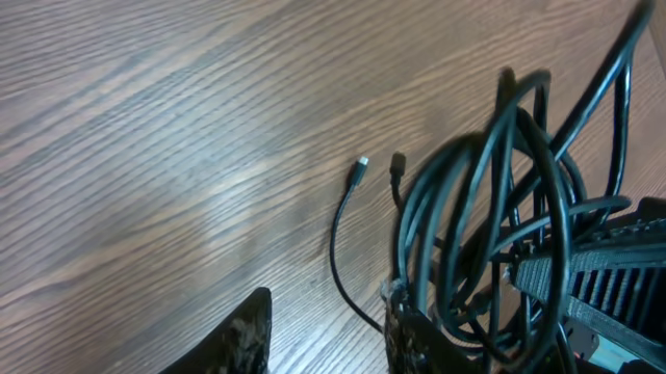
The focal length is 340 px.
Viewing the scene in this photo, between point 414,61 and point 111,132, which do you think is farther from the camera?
point 414,61

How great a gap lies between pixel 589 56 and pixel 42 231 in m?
0.707

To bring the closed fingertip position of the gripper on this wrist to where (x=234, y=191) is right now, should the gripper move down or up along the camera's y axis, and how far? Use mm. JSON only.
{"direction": "up", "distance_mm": 30}

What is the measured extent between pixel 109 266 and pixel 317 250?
17.0 centimetres

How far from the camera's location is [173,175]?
0.906ft

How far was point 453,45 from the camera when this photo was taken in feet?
1.331

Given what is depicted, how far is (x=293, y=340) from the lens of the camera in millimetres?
312

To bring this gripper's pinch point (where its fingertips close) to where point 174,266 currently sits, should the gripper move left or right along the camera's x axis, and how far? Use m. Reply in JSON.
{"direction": "left", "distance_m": 0.129}

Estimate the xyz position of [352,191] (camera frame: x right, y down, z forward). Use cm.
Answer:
(1.9, 0.4, 34.2)

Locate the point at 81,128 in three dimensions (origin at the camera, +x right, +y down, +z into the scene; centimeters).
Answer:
(-18.9, -4.5, 25.2)

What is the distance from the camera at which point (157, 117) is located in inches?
10.75

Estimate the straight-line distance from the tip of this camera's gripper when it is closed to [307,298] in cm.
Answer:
23.6

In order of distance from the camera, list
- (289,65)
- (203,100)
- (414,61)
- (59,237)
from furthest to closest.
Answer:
(414,61), (289,65), (203,100), (59,237)

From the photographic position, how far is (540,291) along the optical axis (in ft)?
0.516

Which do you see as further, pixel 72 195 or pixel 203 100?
pixel 203 100

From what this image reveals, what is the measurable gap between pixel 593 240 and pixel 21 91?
1.194ft

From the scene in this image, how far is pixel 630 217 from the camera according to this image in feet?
0.538

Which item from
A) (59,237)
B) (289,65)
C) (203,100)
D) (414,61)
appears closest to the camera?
(59,237)

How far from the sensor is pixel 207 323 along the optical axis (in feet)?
0.925

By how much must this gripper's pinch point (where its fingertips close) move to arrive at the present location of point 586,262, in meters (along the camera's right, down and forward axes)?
(0.113, 0.000, 0.054)

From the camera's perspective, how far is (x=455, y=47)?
40.7 centimetres

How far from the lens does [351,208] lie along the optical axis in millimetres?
341

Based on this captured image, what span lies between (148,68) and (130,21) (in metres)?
0.039

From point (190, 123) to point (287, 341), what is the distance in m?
0.212

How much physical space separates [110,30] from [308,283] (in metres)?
0.268

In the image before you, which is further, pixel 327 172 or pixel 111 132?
pixel 327 172

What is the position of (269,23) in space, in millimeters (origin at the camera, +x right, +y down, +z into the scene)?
(-61, -154, 314)
